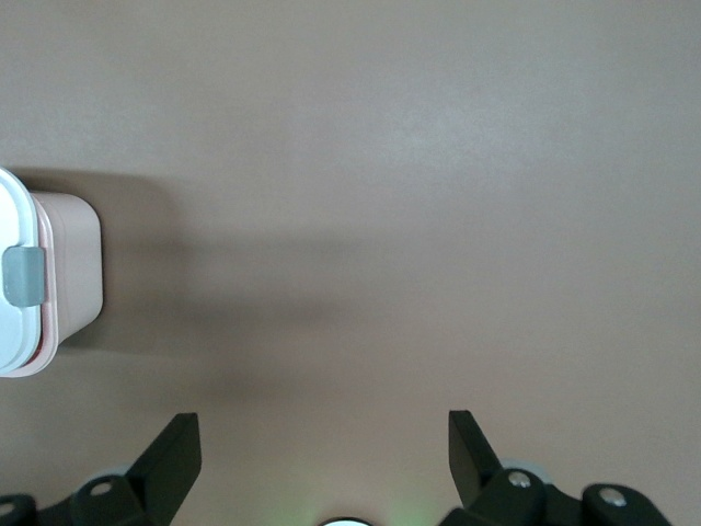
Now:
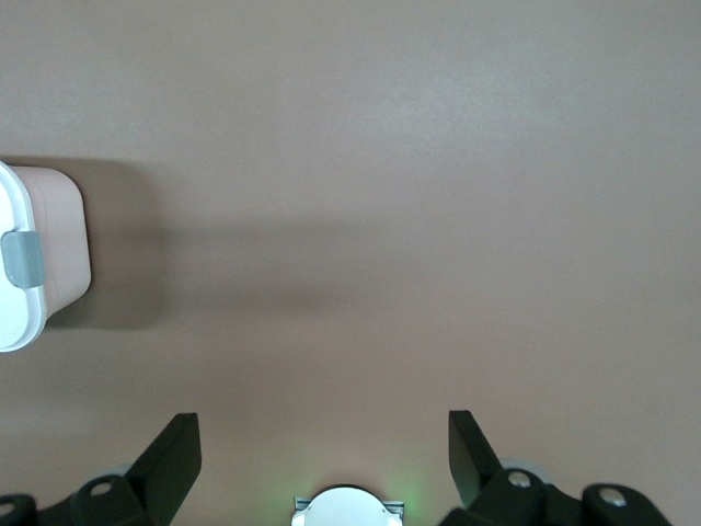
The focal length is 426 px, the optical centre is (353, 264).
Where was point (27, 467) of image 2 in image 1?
[21, 492]
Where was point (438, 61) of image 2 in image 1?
[450, 93]
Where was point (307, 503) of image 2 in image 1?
out of view
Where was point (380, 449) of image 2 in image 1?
[384, 481]
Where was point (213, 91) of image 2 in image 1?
[225, 117]
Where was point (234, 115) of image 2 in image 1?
[246, 141]
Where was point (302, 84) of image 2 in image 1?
[315, 113]
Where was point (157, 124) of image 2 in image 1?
[169, 148]
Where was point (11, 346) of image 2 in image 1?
[13, 369]
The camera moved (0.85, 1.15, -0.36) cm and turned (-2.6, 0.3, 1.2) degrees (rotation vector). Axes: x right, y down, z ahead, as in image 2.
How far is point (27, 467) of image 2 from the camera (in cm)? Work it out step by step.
In image 1: (21, 492)
Lens distortion: small
Without the rotation = (21, 492) rotated by (2.6, -0.3, -1.2) degrees = (30, 475)
Disparity in y = 475 - 467 = 8 px, too small to triangulate
Estimated depth ≈ 73.1 cm
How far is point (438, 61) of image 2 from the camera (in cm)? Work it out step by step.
In image 1: (450, 93)
Lens distortion: small
Without the rotation = (450, 93) rotated by (2.6, -0.3, -1.2) degrees = (446, 68)
Disparity in x = 446 - 438 = 8 px, too small to triangulate
Estimated depth ≈ 54.1 cm
